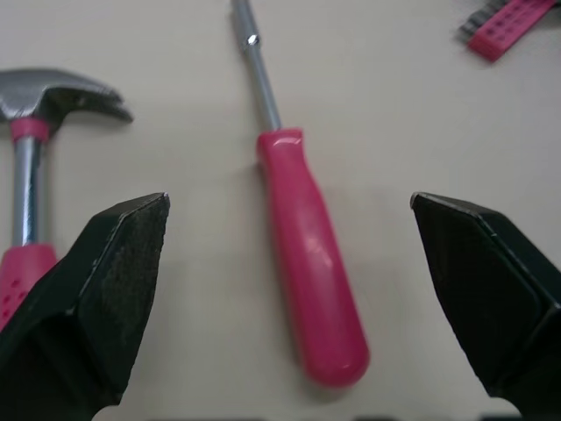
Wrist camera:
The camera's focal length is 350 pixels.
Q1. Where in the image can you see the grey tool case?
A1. not in this picture

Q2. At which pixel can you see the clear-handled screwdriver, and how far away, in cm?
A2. no clear-handled screwdriver in this image

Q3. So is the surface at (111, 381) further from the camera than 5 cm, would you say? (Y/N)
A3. Y

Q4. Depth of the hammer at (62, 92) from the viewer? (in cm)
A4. 14.2

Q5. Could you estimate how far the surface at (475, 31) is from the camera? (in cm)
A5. 18.5

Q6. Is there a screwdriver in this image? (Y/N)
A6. Y

